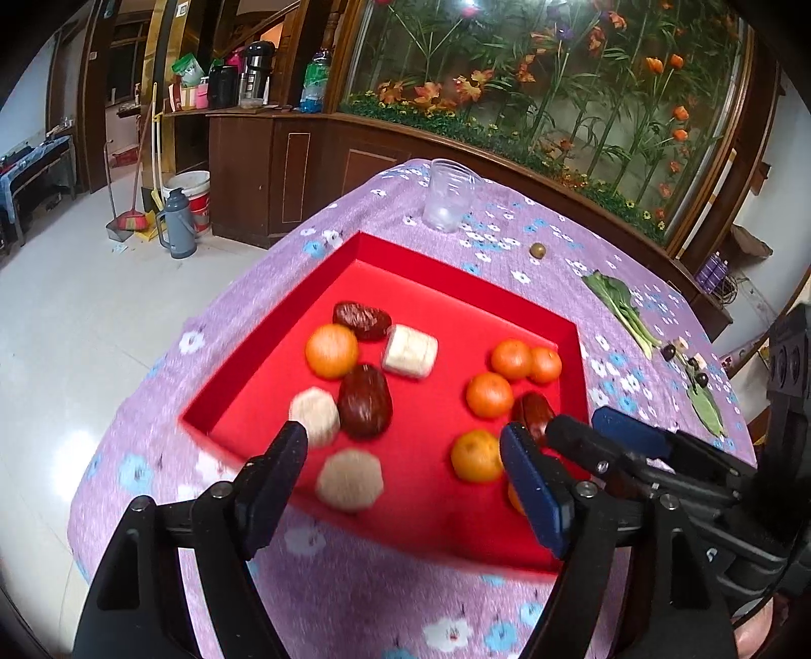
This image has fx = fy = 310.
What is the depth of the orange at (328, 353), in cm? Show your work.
Real size ≈ 3.5 cm
Endpoints: (312, 370), (351, 331)
Size in the image = √((351 - 312)² + (370 - 331)²) = 55 px
Depth = focal length · real size / size in the image = 310 · 3.5 / 55 = 19.7 cm
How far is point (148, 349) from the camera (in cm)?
93.3
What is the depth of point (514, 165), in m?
1.09
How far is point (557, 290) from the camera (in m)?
0.38
